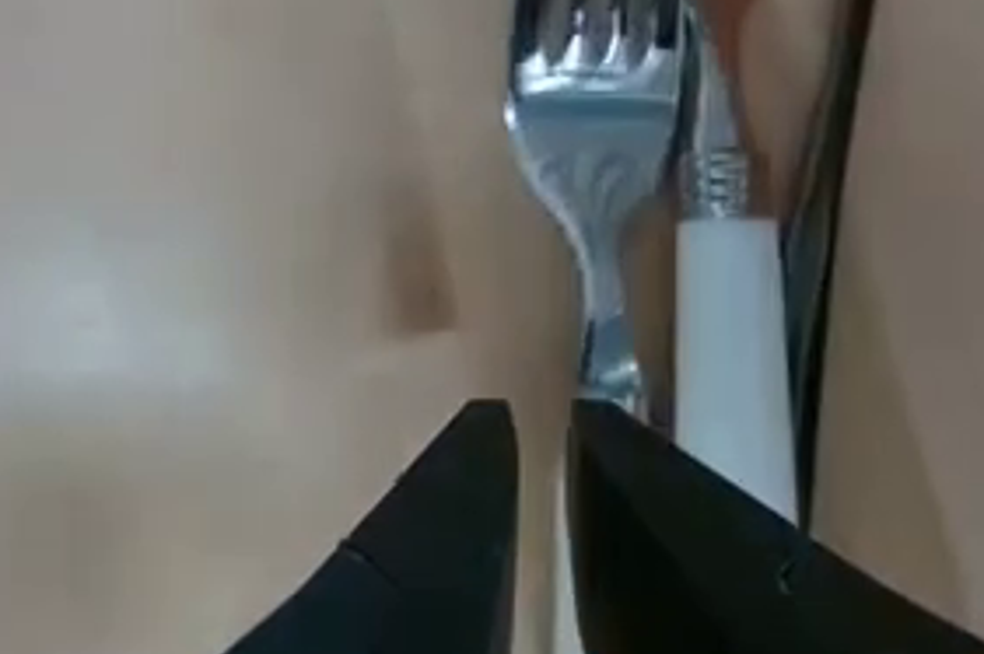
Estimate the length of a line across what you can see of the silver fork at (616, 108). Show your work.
Physical span ≈ 2.2 cm
Opposite edges: (508, 96), (678, 115)
Span in the image = √((678 - 508)² + (115 - 96)²) = 171 px
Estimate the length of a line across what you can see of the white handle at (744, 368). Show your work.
Physical span ≈ 1.4 cm
Opposite edges: (676, 373), (785, 366)
Span in the image = √((785 - 676)² + (373 - 366)²) = 109 px
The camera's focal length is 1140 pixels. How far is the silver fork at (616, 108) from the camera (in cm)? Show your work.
Distance = focal length · physical span / span in the image = 1140 · 2.2 / 171 = 14.7 cm
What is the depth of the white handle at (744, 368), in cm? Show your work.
Distance = focal length · physical span / span in the image = 1140 · 1.4 / 109 = 14.6 cm
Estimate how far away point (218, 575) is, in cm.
14.7
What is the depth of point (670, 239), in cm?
15.0
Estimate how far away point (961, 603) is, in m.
0.153
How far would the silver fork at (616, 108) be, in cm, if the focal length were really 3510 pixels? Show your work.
Distance = focal length · physical span / span in the image = 3510 · 2.2 / 171 = 45.2 cm
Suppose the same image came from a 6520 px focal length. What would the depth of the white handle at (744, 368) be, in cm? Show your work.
Distance = focal length · physical span / span in the image = 6520 · 1.4 / 109 = 83.7 cm
